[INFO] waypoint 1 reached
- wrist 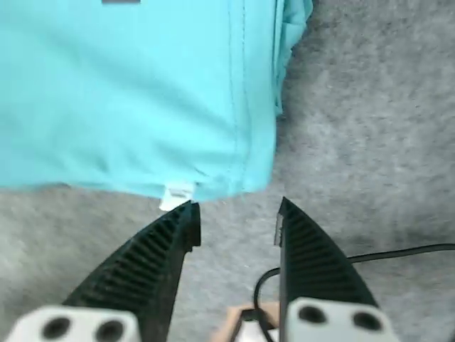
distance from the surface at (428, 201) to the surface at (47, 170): 210mm.
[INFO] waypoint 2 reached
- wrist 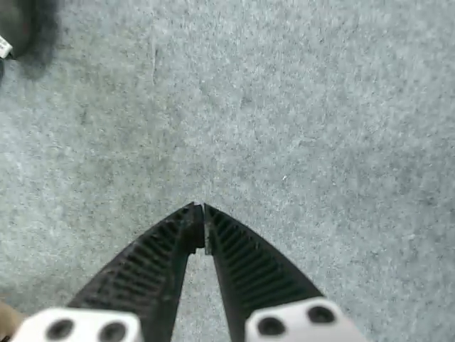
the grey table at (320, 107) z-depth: 248mm.
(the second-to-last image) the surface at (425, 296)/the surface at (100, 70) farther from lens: The surface at (425, 296).
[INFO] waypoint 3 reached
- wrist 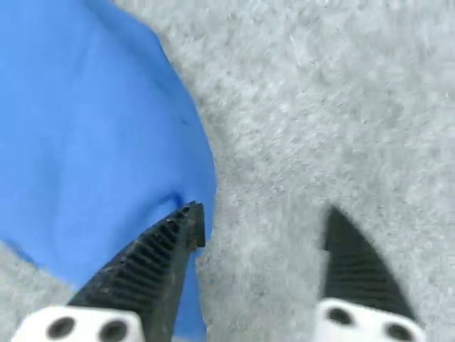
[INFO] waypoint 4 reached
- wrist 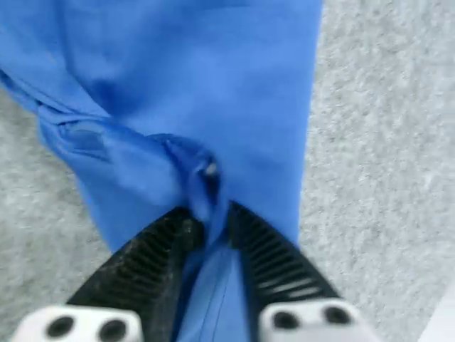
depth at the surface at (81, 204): 159mm.
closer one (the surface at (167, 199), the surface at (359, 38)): The surface at (167, 199).
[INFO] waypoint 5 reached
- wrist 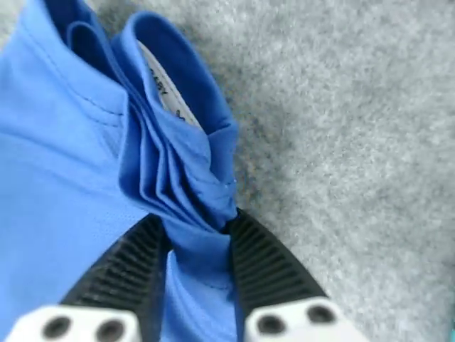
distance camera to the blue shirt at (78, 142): 127mm.
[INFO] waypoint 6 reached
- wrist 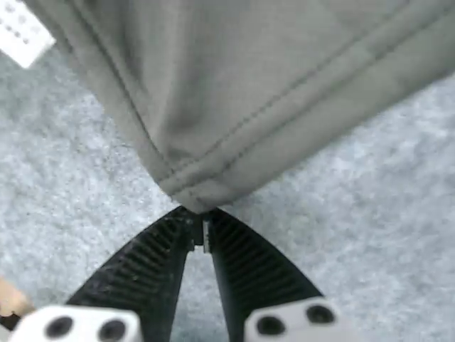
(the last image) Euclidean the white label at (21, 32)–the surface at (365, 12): 108mm.
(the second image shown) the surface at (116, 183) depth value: 268mm.
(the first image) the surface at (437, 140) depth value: 161mm.
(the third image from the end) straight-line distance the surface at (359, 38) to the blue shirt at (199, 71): 97mm.
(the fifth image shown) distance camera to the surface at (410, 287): 142mm.
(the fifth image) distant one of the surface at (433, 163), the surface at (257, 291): The surface at (433, 163).
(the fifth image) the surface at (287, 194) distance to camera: 138mm.
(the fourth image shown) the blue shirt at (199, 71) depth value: 147mm.
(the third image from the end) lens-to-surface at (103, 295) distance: 84mm.
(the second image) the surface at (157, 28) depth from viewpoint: 256mm.
